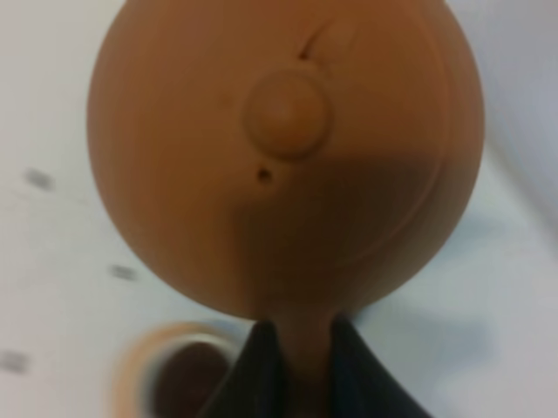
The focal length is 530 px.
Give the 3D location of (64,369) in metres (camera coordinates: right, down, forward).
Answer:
(-0.106, 0.079, 0.264)

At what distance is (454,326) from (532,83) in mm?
171

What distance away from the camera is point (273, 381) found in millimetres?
94

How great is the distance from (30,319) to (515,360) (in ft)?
0.971

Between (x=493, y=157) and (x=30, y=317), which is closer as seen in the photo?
(x=30, y=317)

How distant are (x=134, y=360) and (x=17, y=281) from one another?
7.0 centimetres

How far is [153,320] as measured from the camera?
0.282 metres

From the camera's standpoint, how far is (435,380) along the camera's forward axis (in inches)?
12.99

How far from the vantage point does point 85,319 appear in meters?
0.273

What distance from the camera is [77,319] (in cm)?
27.2

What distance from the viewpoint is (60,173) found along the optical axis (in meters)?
0.286

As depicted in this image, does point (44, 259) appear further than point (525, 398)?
No

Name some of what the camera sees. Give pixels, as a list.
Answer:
- teapot (283, 148)

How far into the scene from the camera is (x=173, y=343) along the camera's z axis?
0.281 metres

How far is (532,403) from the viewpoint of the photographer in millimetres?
348

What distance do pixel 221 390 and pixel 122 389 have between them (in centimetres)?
19.8

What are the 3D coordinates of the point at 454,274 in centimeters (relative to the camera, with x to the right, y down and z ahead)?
(11.6, 4.3, 35.8)

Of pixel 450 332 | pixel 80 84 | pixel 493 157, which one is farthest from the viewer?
pixel 493 157
